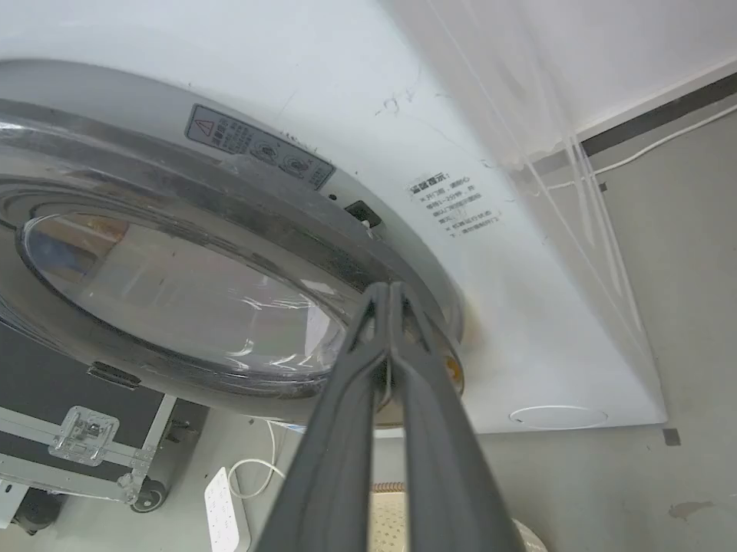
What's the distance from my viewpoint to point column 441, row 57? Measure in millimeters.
Roughly 146 mm.
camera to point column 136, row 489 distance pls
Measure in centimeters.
Roughly 103.8 cm.
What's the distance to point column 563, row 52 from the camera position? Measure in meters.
Roughly 0.606 m.
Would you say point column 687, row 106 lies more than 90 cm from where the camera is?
No.
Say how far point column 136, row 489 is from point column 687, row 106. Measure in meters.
Roughly 1.553 m.
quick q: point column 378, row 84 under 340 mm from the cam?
Yes.
